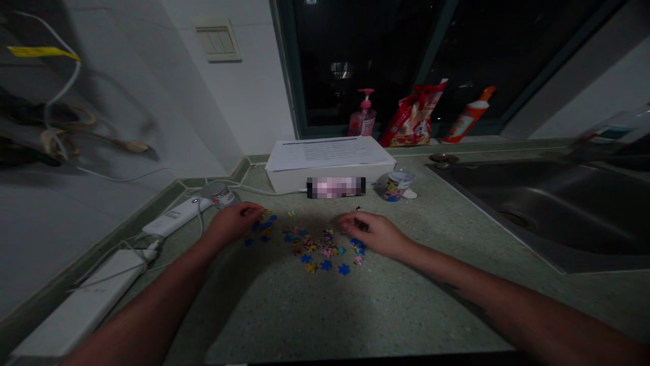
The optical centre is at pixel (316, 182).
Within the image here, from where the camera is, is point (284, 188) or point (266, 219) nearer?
point (266, 219)

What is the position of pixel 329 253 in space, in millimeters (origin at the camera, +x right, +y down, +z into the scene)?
(28, 195, 327)

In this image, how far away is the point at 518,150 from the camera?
0.649 metres

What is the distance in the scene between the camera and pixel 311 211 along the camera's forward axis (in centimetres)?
42.8

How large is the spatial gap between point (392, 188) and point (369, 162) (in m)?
0.108

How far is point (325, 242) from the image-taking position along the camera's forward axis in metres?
0.347

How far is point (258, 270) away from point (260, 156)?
0.541 m

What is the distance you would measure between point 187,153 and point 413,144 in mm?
738

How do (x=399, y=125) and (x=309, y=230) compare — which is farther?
(x=399, y=125)

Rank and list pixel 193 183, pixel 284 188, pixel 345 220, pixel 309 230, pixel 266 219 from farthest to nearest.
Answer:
pixel 193 183 → pixel 284 188 → pixel 266 219 → pixel 309 230 → pixel 345 220

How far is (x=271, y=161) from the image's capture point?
17.37 inches

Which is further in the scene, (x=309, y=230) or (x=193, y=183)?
(x=193, y=183)

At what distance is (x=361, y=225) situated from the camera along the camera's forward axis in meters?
0.342

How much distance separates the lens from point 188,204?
17.36 inches

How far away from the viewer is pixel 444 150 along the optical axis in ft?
2.148

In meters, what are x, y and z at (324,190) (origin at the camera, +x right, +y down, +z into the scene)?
(0.023, 0.033, 0.455)

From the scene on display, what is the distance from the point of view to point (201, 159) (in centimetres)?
44.0

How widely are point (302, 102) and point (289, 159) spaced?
0.365 metres

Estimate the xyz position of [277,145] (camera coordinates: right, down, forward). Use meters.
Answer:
(-0.131, -0.163, 0.528)

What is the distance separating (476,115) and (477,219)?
48.6 centimetres

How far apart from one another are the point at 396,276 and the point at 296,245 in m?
0.205

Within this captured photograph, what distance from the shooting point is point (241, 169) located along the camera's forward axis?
0.586 meters

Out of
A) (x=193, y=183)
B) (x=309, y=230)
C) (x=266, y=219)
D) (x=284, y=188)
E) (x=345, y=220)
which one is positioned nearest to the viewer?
(x=345, y=220)
